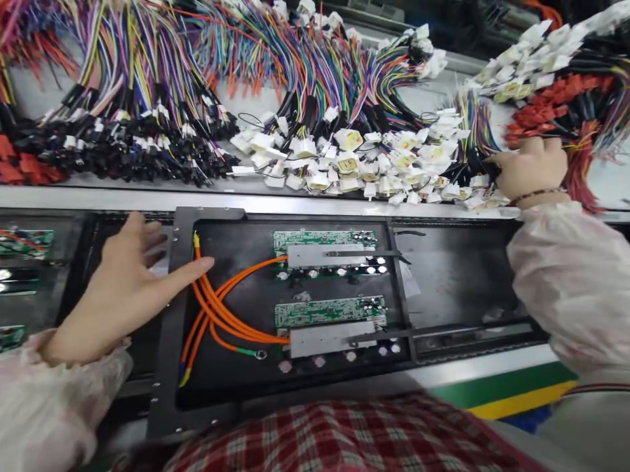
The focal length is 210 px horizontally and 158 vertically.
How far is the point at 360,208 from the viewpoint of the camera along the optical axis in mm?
350

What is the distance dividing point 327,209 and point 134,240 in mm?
242

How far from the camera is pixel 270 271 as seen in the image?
294 millimetres

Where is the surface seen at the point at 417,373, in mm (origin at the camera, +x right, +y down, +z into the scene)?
(148, 264, 294)

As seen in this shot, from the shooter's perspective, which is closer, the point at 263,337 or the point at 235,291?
the point at 263,337

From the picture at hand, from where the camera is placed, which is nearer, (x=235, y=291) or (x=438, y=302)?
(x=235, y=291)

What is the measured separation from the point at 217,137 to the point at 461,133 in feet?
1.308

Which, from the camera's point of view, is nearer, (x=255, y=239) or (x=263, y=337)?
(x=263, y=337)

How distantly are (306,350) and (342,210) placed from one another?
0.852 ft

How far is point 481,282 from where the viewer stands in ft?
1.583

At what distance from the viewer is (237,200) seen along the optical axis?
1.068ft

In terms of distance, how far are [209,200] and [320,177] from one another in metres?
0.177

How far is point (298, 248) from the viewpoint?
277 mm

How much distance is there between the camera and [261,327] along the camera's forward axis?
27.2 cm

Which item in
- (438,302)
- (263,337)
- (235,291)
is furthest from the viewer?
(438,302)

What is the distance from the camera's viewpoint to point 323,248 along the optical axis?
11.17 inches

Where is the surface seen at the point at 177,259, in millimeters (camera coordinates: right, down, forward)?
(-153, 34, 236)

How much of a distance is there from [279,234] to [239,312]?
14.7 cm

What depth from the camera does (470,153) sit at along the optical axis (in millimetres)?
394

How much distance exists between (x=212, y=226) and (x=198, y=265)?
10.1 centimetres

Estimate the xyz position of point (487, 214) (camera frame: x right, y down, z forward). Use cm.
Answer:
(34.7, -5.7, 39.8)

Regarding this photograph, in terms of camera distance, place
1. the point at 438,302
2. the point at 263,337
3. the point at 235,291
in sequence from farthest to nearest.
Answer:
the point at 438,302 > the point at 235,291 > the point at 263,337

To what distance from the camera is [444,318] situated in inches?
17.34
